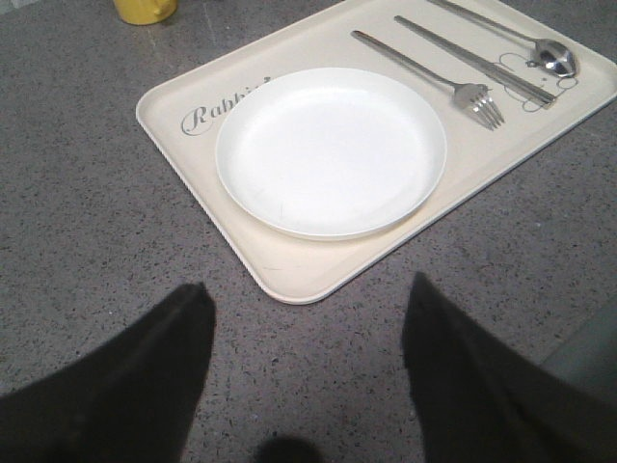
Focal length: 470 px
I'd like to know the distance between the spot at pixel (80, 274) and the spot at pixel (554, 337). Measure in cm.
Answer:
approx. 32.2cm
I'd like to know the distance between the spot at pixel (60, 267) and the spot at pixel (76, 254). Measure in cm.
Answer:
approx. 1.4cm
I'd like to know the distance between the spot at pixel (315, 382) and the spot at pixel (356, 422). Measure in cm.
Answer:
approx. 3.3cm
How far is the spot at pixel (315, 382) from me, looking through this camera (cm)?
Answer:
approx. 28.8cm
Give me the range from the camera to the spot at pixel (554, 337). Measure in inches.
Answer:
approx. 11.7in
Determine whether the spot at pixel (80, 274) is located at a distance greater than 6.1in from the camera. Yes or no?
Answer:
yes
